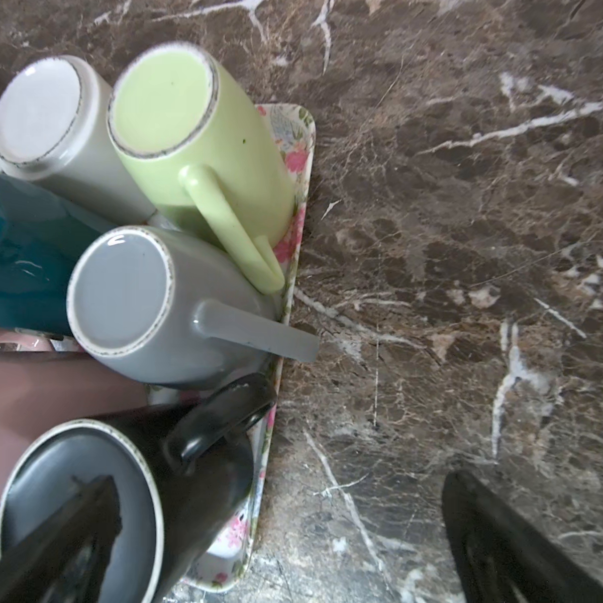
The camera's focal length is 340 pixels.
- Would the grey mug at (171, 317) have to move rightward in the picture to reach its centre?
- Yes
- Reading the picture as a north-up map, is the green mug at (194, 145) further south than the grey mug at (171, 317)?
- No
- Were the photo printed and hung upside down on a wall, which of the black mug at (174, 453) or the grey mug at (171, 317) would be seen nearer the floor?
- The grey mug
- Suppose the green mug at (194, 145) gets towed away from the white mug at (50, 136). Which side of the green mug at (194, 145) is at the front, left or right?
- Right
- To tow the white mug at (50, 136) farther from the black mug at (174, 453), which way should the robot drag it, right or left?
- Left
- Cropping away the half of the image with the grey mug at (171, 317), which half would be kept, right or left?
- Right
